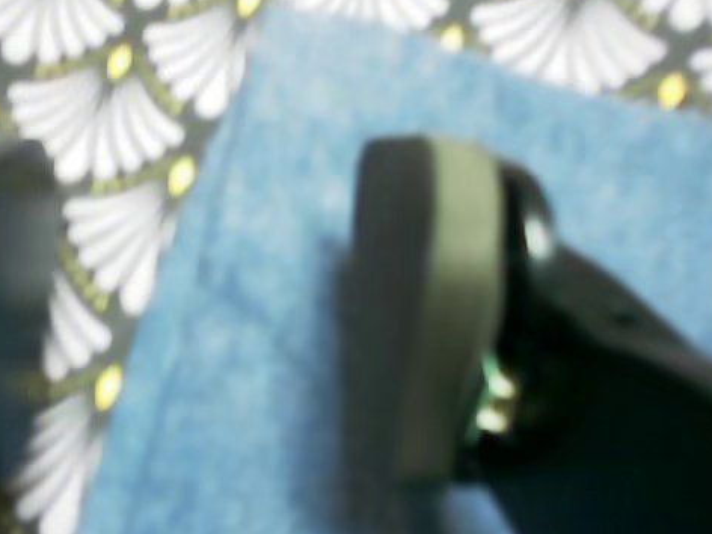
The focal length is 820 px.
**checking depth order, point (284, 243) or point (484, 181) nearer the camera?**
Should be point (484, 181).

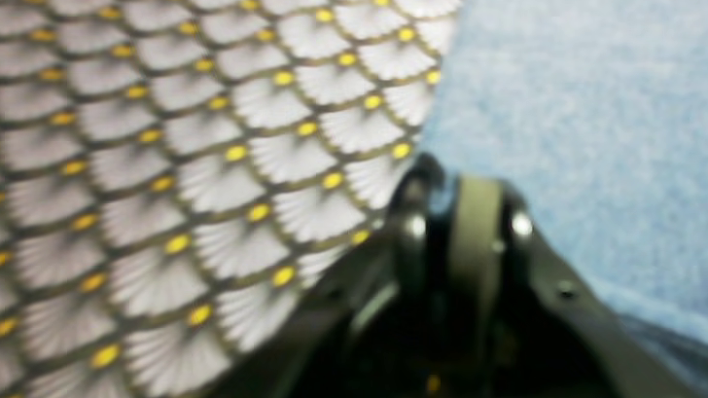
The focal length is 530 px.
**checking depth order, point (659, 199) or point (274, 118) nearer the camera?**
Should be point (659, 199).

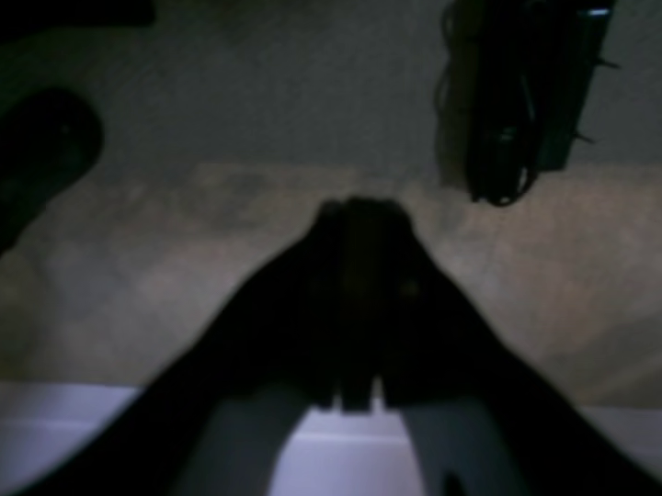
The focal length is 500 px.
**checking depth order, point (598, 264) or point (217, 45) nearer the camera?**
Should be point (217, 45).

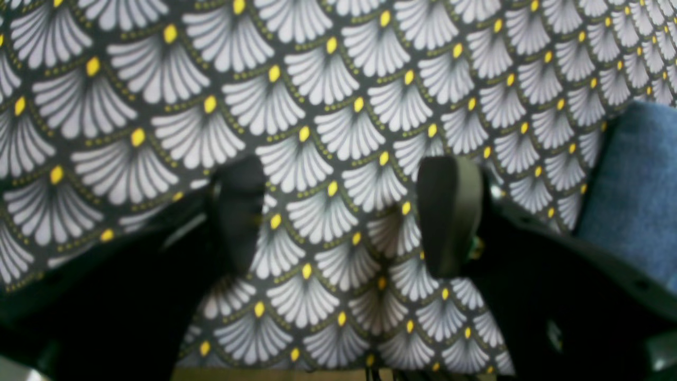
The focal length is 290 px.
**checking depth order, point (575, 56) or point (248, 189) nearer the camera?**
Should be point (248, 189).

